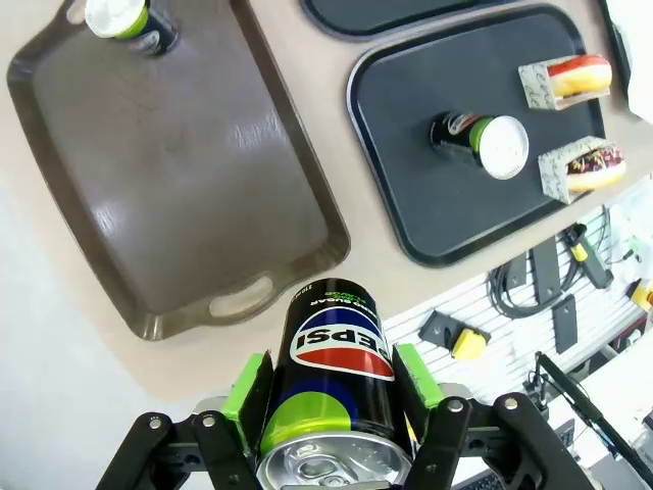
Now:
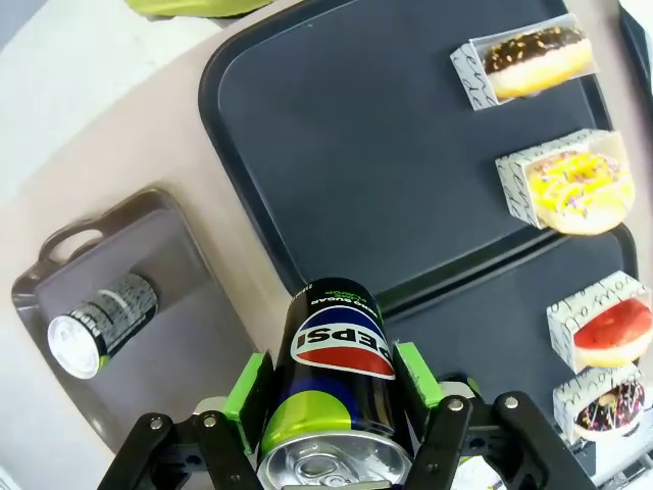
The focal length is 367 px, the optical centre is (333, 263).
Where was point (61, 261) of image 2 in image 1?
[76, 25]
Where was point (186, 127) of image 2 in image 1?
out of view
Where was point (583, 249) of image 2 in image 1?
[539, 29]
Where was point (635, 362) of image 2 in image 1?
[604, 155]
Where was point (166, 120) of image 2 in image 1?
out of view
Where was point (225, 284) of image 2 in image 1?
[245, 18]
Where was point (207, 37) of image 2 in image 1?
out of view
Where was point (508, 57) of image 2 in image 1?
out of view
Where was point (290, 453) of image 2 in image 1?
moved
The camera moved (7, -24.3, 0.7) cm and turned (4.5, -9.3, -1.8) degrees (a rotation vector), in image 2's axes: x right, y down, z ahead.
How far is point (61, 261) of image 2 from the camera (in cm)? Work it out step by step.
Same point in image 1: (76, 25)
Lens distortion: too large to triangulate
Depth ≈ 32.4 cm
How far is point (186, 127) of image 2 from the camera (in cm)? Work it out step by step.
Same point in image 1: out of view, so can't triangulate
Depth ≈ 28.6 cm
